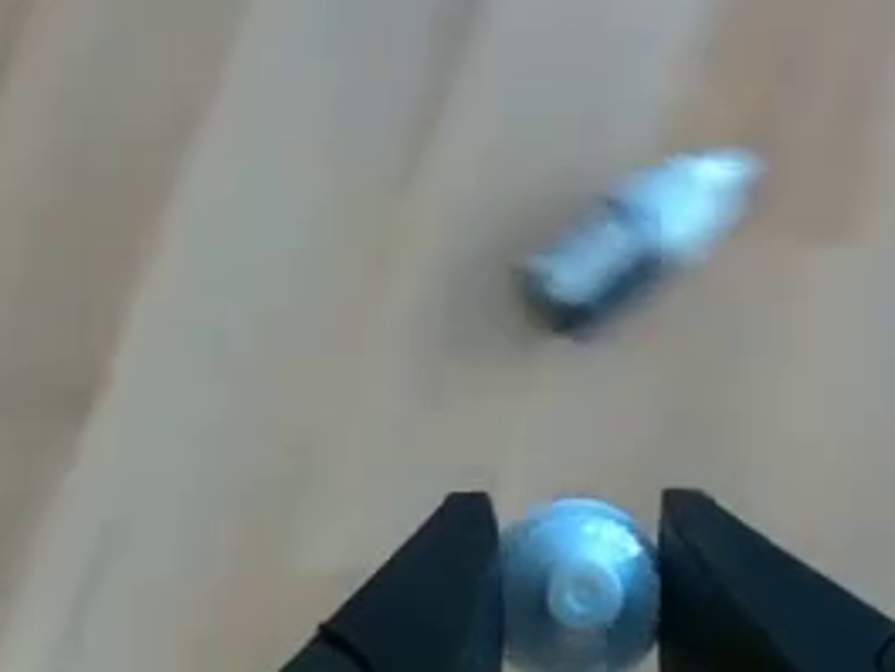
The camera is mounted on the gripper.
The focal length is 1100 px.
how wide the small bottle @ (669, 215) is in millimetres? 18mm
